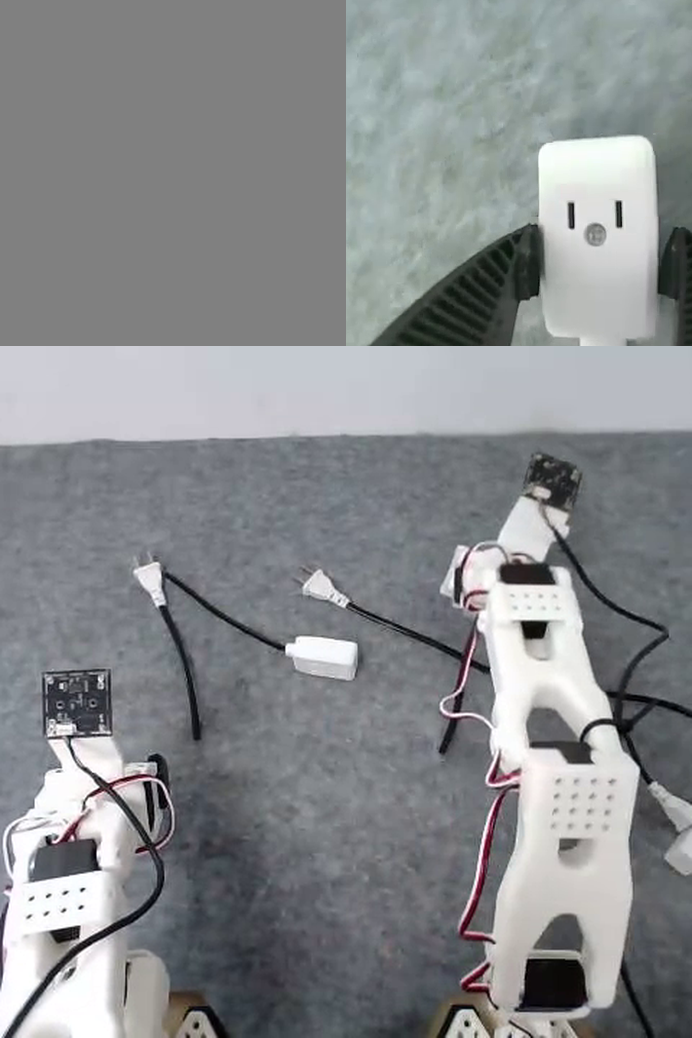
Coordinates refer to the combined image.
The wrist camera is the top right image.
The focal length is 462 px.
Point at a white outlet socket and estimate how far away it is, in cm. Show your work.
Pixel: (597, 188)
Opposite edges: (543, 252), (657, 252)
Size in pixels = 657 − 543 = 114 px
Physical size ≈ 2.9 cm
Distance = focal length × physical size / size in pixels = 462 × 2.9 / 114 = 11.8 cm
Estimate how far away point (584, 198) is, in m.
0.117
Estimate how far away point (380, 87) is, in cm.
16.0
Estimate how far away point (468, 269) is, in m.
0.107
